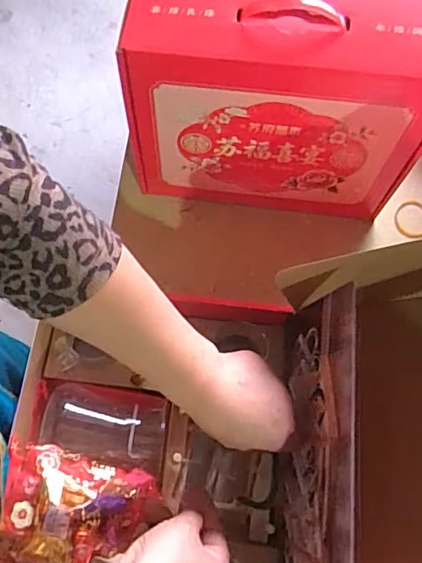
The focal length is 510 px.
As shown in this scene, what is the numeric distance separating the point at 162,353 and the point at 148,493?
0.19m

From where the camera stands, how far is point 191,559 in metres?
0.41

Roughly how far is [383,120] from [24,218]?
0.41 metres

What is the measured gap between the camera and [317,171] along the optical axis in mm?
640

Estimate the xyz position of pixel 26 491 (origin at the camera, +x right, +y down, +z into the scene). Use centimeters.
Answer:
(-17.4, 19.7, 48.5)

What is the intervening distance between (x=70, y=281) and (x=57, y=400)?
28.5 cm

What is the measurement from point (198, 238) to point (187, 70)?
271 mm

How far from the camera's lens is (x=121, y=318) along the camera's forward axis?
365 millimetres

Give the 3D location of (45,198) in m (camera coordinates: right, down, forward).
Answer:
(-0.100, -0.050, 0.302)

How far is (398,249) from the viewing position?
0.41m

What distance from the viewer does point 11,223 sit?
0.929 feet

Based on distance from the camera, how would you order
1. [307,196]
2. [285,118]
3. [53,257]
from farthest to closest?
[307,196]
[285,118]
[53,257]

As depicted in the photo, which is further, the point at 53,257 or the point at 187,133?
the point at 187,133

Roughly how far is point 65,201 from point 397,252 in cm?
25.8

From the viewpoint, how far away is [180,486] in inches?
22.92

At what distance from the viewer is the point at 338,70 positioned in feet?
1.61

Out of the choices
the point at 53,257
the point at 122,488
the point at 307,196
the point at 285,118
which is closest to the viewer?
the point at 53,257

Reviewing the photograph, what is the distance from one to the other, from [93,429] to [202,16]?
1.465 feet

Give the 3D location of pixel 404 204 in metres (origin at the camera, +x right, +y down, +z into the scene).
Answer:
(0.281, -0.113, 0.753)

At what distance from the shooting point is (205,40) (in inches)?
19.46

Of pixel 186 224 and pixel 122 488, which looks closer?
pixel 122 488

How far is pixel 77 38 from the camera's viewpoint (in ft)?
5.86

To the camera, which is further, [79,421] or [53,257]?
[79,421]
